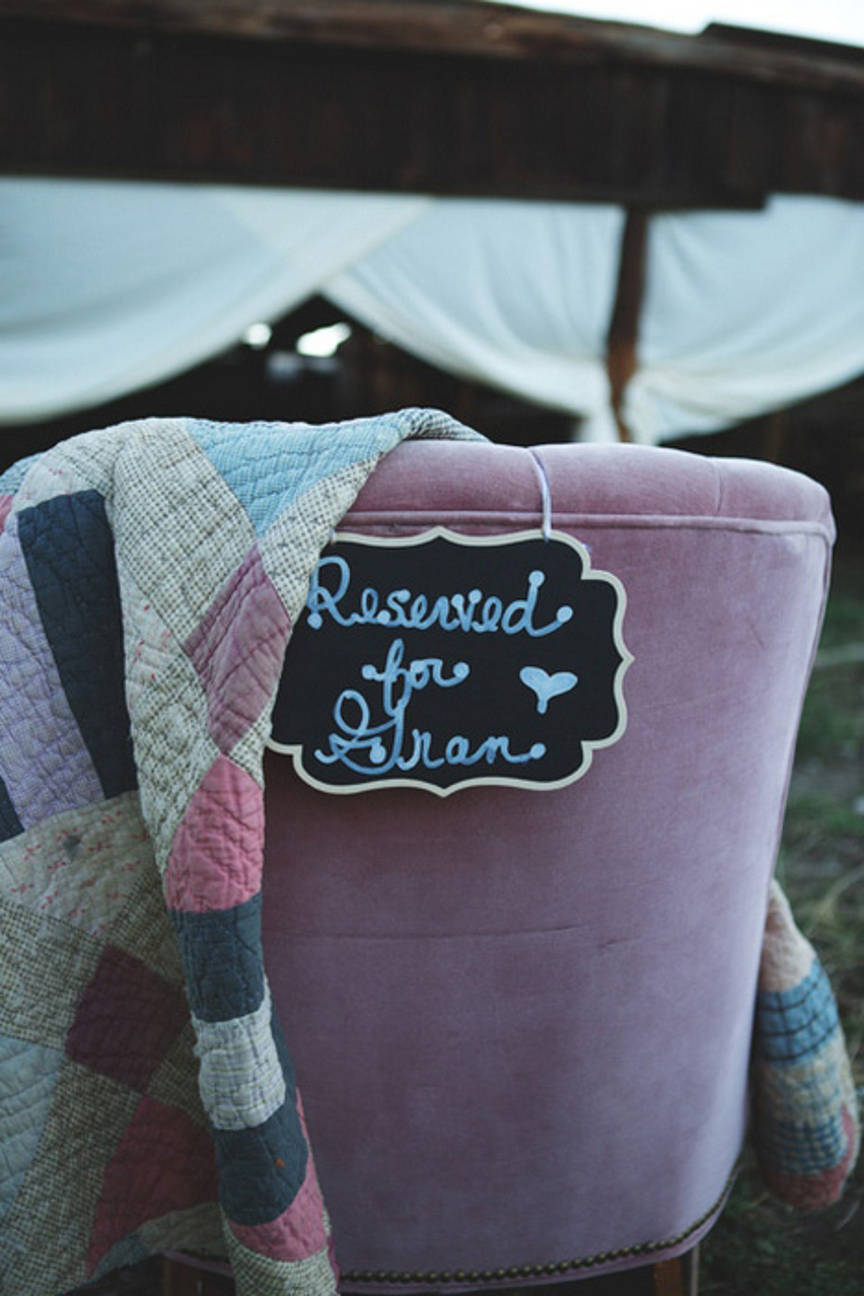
What's the depth of the chalkboard sign at (x=454, y=665) in this frame? Reply in plain English. Answer: Looks like 37.3 inches.
Find the depth of the pink velvet chair. Reply in plain English. Answer: Roughly 40.6 inches from the viewpoint.
how far away is the point at (x=478, y=606) from the camera in this shot
Reply in plain English. Answer: Estimated at 37.0 inches.
Tell me the distance between the camera and the point at (x=417, y=558). Reply in plain English. Answer: About 36.7 inches from the camera.
